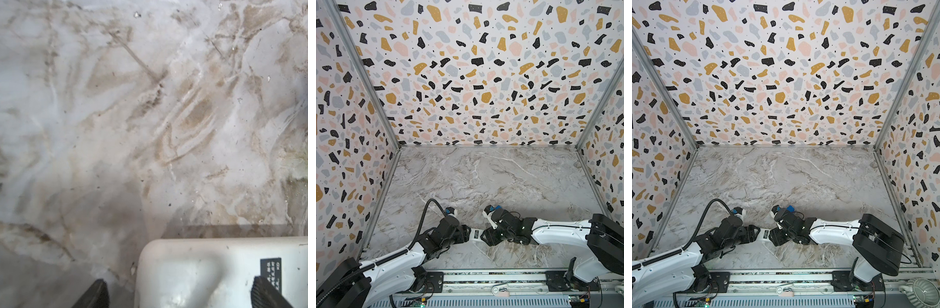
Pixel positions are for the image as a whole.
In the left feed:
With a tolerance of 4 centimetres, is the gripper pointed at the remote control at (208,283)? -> Yes
